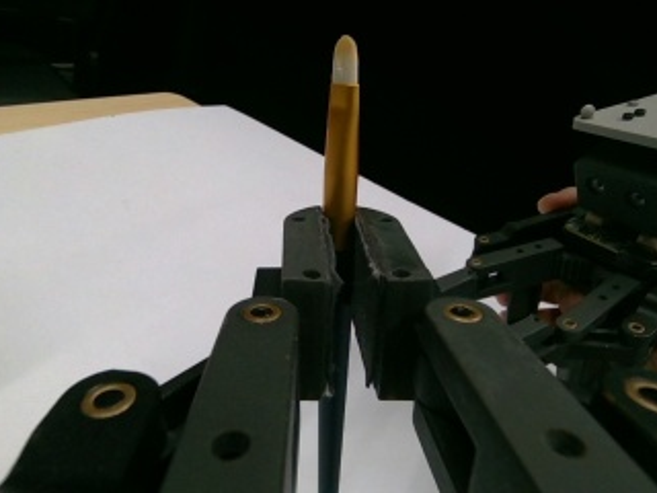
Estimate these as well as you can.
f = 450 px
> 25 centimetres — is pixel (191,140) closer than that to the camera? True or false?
False
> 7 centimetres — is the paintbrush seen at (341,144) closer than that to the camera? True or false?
False
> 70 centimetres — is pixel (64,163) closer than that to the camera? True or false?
True
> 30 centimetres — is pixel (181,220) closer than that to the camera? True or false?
False
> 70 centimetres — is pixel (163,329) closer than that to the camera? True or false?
True
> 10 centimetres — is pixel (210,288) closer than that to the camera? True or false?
False
